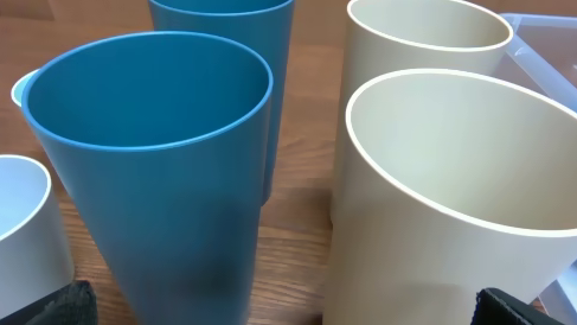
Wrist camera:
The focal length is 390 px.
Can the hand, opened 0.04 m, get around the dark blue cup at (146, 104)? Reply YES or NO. NO
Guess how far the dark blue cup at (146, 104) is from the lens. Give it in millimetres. 188 mm
